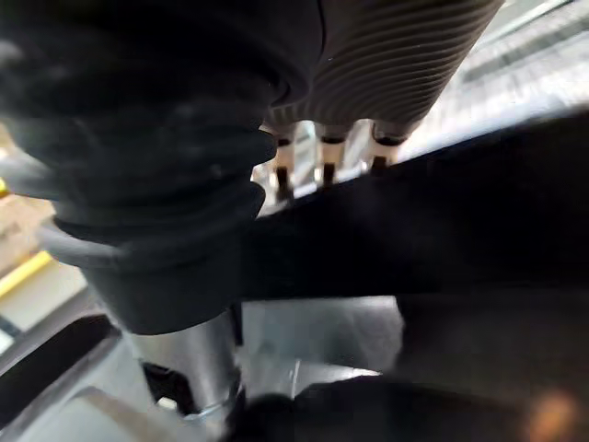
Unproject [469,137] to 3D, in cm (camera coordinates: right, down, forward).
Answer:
(6.3, -3.3, 9.6)

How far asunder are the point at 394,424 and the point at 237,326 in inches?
2.39

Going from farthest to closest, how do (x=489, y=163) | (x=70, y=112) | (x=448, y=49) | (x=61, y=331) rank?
(x=61, y=331)
(x=489, y=163)
(x=448, y=49)
(x=70, y=112)

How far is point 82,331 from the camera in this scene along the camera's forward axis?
18.4 cm

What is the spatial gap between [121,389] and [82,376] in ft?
0.14

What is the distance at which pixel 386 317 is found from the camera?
4.71 inches

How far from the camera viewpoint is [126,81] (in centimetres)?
4.3

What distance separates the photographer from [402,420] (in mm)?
91

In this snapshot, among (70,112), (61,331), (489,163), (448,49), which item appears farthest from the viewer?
(61,331)

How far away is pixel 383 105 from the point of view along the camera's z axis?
0.273 ft

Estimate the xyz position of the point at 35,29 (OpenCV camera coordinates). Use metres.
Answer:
(-0.032, -0.026, 0.034)

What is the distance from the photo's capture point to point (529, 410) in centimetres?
8.1

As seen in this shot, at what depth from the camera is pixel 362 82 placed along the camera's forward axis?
0.07 m

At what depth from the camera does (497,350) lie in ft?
0.31

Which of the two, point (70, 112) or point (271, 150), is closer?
point (70, 112)

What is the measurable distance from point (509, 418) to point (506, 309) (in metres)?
0.04

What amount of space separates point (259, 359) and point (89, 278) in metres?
0.08

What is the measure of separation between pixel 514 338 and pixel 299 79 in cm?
10.9

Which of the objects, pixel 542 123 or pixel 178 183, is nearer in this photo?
pixel 178 183

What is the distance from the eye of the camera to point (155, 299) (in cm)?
7.0

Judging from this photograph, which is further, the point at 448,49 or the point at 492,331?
the point at 492,331

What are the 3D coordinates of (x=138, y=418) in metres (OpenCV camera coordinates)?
(-0.073, 0.091, 0.135)

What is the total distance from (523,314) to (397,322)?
4.3cm
